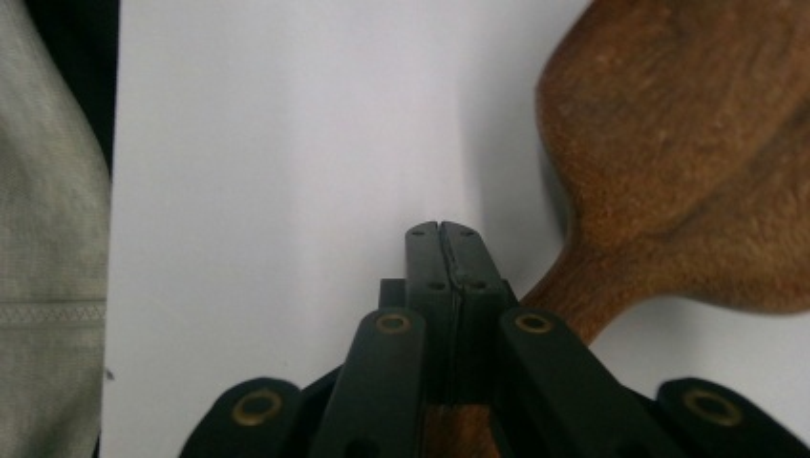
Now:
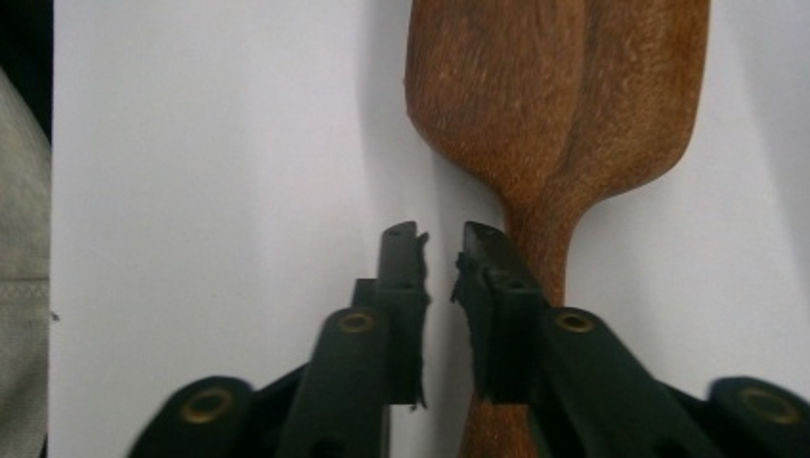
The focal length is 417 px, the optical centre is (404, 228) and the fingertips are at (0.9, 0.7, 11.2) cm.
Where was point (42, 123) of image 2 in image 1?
[96, 129]
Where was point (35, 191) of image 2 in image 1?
[85, 203]
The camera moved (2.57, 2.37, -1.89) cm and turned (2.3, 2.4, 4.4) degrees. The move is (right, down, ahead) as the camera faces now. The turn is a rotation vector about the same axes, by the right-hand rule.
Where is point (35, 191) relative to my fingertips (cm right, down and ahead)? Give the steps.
In image 1: (85, 203)
Lens distortion: small
Corrected for the turn = (85, 203) rotated by (-2.3, -2.4, -4.4) degrees = (56, 245)
Disparity in y = 245 - 191 = 54 px
Pixels from centre = 245 - 228 = 17 px
Depth = (focal length * move down - pixels from centre * move ahead) / disparity = (417 * 2.37 - 17 * (-1.89)) / 54 = (988.29 - (-32.13)) / 54 = 1020.42 / 54 = 18.9 cm
Right of the camera ≈ -16.9 cm
Down from the camera ≈ -1.7 cm
From the fingertips = (right, down, depth) - fingertips = (-16.9, -1.7, 18.9) - (0.9, 0.7, 11.2) = (-17.8, -2.4, 7.7) cm
Would closing now pinch that exact spot? no
